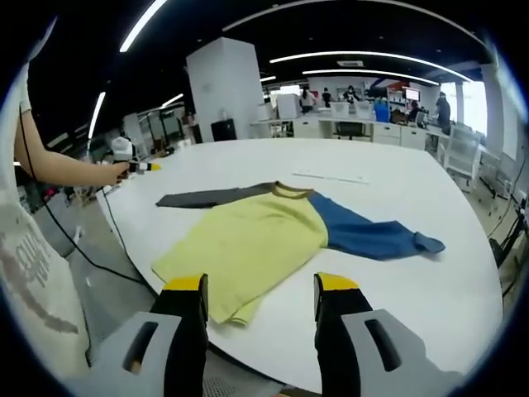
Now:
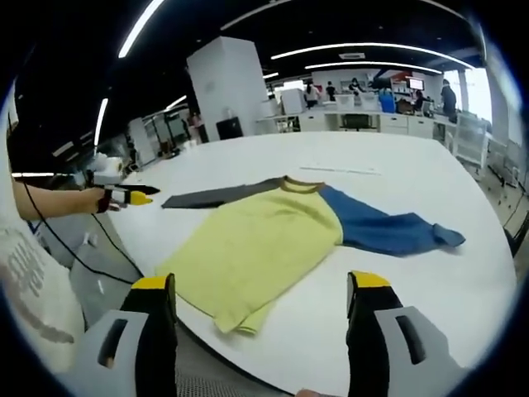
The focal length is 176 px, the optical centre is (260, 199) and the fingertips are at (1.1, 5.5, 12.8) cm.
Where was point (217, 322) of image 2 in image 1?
[212, 313]
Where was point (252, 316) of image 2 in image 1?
[243, 308]
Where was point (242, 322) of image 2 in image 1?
[234, 314]
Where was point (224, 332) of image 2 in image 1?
[218, 323]
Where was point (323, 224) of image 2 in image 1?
[310, 228]
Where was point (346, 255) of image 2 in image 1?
[328, 257]
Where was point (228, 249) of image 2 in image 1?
[221, 248]
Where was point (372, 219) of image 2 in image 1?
[356, 225]
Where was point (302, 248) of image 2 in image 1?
[289, 249]
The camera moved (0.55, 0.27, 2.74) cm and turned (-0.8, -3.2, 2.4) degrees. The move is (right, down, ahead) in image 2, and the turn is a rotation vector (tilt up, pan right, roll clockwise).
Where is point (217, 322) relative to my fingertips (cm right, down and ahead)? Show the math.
Same point in image 1: (212, 313)
Lens distortion: too large to triangulate
Depth by eye ≈ 19.1 cm
Right of the camera ≈ -5.9 cm
Down from the camera ≈ 16.8 cm
From the fingertips = (right, down, depth) - fingertips = (-5.9, 16.8, 19.1) - (1.1, 5.5, 12.8) = (-7.0, 11.3, 6.3) cm
Between the fingers? no
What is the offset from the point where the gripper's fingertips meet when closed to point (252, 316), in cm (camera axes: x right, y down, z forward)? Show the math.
Same point in image 1: (243, 308)
Lens distortion: too large to triangulate
Depth by eye ≈ 20.3 cm
Right of the camera ≈ -1.2 cm
Down from the camera ≈ 16.2 cm
From the fingertips = (right, down, depth) - fingertips = (-1.2, 16.2, 20.3) - (1.1, 5.5, 12.8) = (-2.3, 10.7, 7.5) cm
Between the fingers? no
